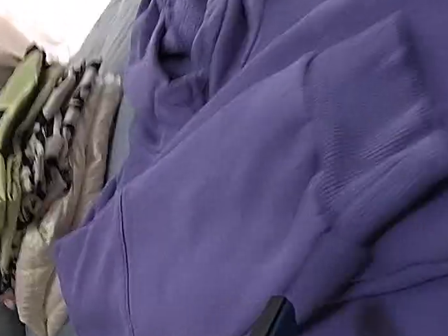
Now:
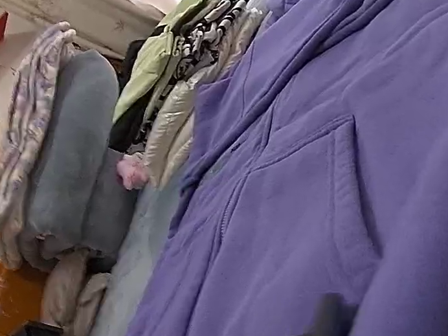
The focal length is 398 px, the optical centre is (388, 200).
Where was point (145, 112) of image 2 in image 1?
[0, 263]
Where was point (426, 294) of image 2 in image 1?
out of view
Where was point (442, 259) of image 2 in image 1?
out of view
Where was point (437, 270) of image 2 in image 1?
out of view
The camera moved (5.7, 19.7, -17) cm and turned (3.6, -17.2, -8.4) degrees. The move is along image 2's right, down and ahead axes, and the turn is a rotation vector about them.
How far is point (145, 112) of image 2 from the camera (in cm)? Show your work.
In image 1: (0, 263)
Lens distortion: too large to triangulate
Depth by eye ≈ 59.7 cm
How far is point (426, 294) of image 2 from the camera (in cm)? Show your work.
In image 1: out of view, so can't triangulate
Depth by eye ≈ 8.8 cm
